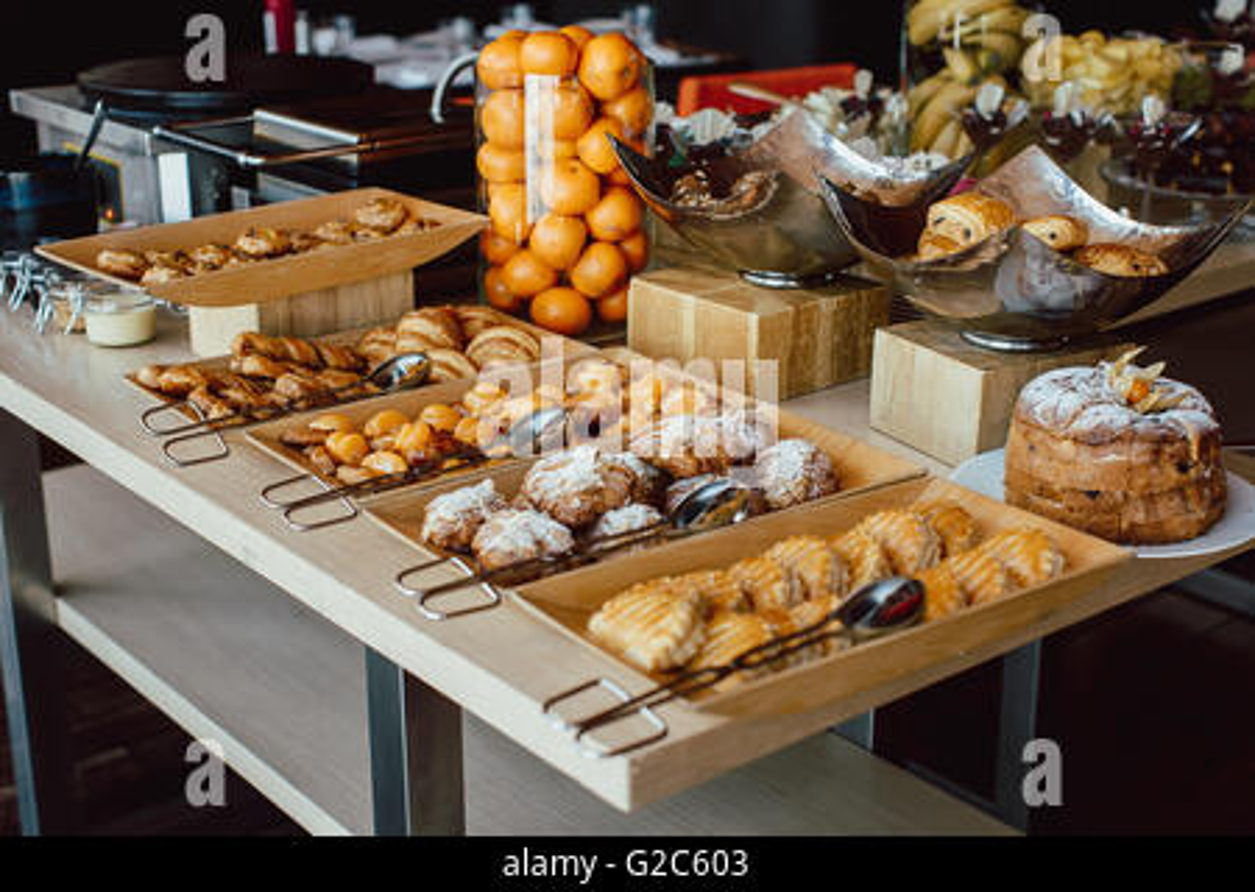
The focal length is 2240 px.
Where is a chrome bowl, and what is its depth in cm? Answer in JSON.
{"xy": [779, 207], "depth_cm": 218.5}
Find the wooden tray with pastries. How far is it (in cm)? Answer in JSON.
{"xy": [804, 589], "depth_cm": 171.5}
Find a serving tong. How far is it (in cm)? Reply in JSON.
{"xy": [829, 628], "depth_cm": 166.8}
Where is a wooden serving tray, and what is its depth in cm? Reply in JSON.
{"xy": [852, 662], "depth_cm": 159.3}
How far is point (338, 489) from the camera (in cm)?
187.7
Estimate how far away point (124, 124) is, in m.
2.915
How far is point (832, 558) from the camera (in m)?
1.726
